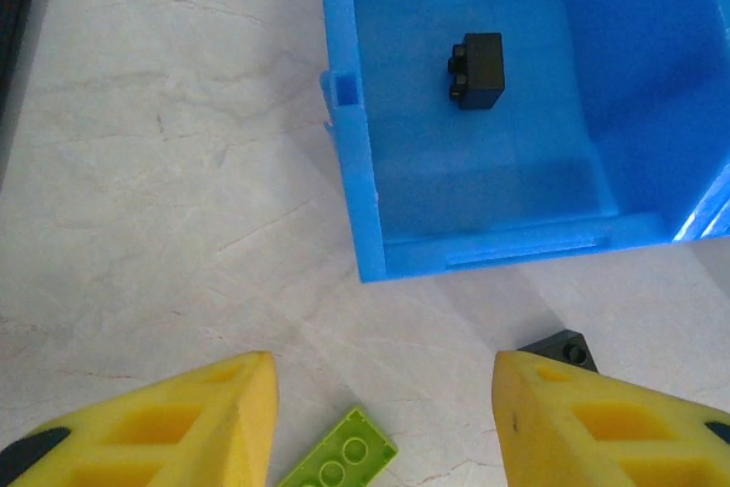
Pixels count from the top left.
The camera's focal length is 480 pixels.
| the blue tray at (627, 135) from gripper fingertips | 0.20 metres |
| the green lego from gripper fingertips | 0.17 metres |
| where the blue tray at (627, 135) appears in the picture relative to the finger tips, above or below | above |
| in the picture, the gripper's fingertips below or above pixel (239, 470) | above |
